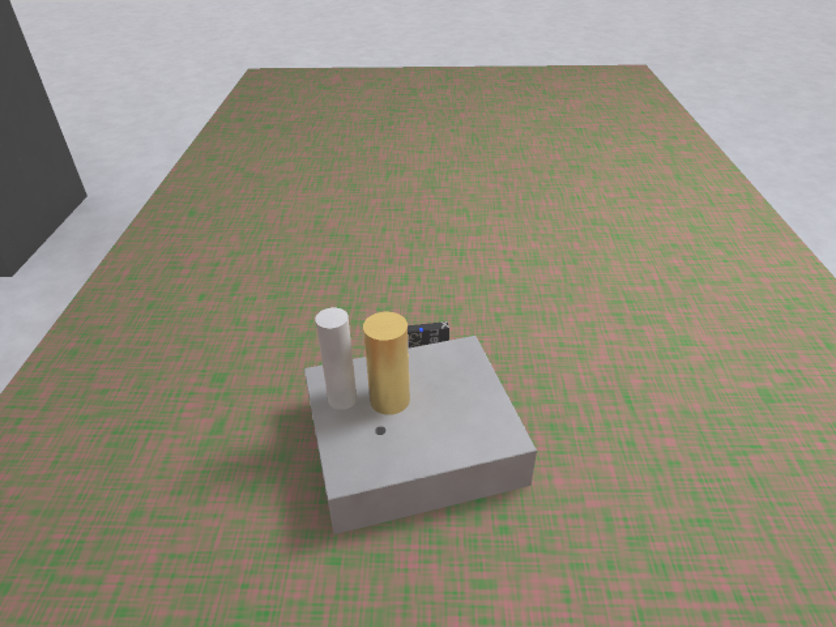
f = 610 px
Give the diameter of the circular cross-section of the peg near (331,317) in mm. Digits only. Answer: 19
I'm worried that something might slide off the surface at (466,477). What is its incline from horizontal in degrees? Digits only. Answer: 90
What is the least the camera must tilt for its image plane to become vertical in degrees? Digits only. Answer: 39
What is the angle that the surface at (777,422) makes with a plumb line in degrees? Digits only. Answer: 90
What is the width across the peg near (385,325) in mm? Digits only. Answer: 26
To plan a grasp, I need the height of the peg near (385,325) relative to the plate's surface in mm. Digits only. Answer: 62
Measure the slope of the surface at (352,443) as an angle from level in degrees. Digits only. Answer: 0
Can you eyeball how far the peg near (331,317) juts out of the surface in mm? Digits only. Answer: 68
